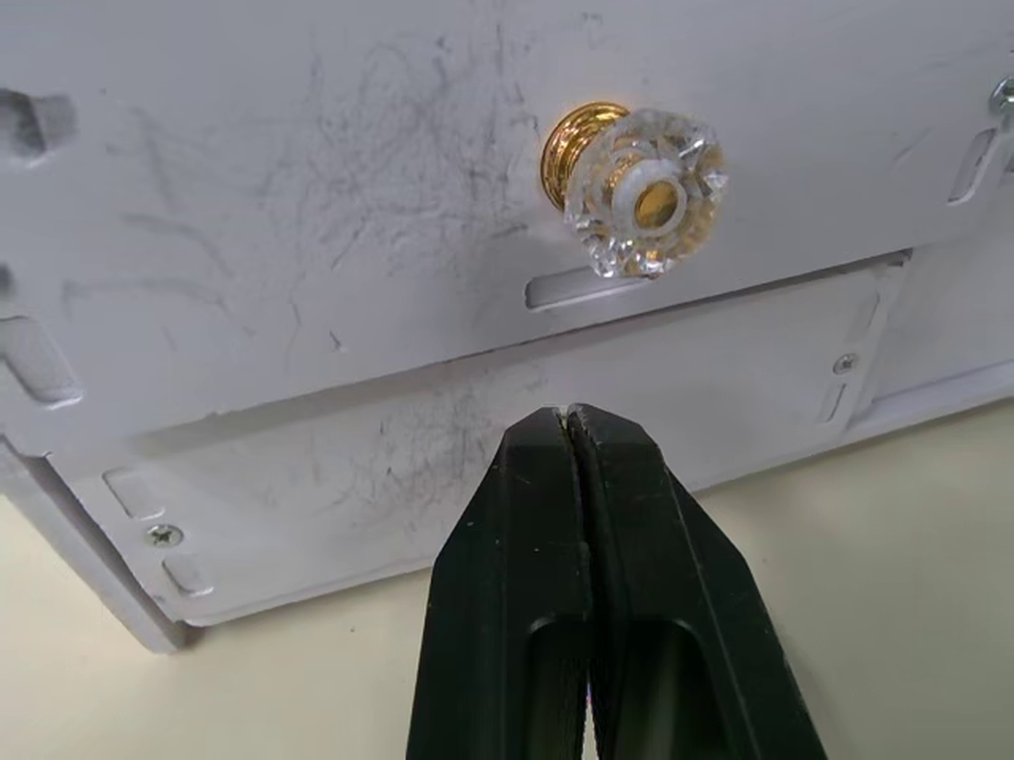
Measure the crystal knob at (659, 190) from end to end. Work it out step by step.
Physical span ≈ 2.1 cm
Edges: (545, 190), (723, 190)
Span in pixels = 723 - 545 = 178 px
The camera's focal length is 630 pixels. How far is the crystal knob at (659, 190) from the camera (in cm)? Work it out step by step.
Depth = focal length × physical span / span in pixels = 630 × 2.1 / 178 = 7.4 cm
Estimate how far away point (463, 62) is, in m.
0.07
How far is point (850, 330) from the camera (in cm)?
11.9
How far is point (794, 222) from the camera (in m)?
0.09
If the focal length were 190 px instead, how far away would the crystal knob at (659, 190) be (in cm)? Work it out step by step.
Depth = focal length × physical span / span in pixels = 190 × 2.1 / 178 = 2.2 cm
